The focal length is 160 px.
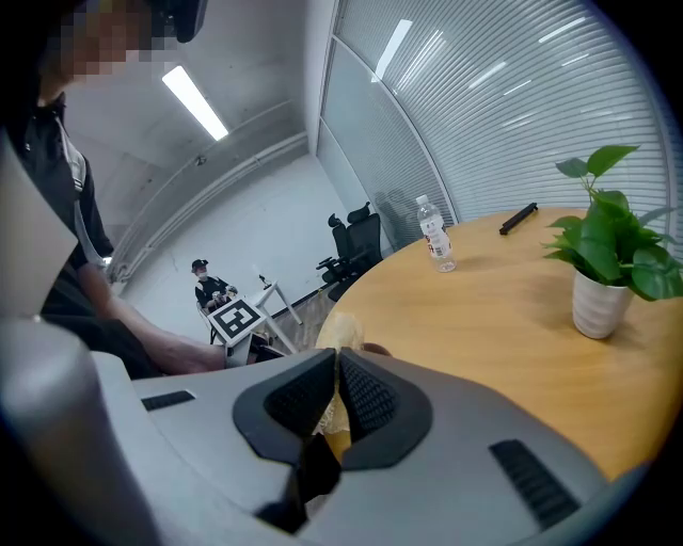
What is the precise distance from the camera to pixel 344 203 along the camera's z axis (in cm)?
306.7

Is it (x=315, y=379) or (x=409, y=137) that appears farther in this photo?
(x=409, y=137)

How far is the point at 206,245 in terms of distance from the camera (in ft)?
9.236

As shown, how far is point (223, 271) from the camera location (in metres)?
2.932

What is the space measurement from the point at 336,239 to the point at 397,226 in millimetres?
1043

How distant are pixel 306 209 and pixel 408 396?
3335 millimetres

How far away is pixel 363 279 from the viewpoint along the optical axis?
0.736m

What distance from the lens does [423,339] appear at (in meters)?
0.276

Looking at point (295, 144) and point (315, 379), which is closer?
point (315, 379)

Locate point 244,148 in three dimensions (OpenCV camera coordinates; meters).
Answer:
(-1.863, -2.357, 2.352)

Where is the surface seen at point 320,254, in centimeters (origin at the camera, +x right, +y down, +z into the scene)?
(-42.8, -34.1, 319.1)

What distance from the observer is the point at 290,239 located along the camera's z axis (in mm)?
3068

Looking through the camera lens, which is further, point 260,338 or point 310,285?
point 310,285

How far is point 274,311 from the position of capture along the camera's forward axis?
3109 mm

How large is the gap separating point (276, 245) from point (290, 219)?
0.599m

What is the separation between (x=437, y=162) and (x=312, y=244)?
8.622 feet

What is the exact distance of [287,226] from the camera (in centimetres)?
303.0

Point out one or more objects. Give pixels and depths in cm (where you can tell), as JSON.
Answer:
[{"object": "black pen", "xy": [518, 219]}, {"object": "sponge", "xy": [339, 328], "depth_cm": 12.2}, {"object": "water bottle", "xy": [435, 238]}]
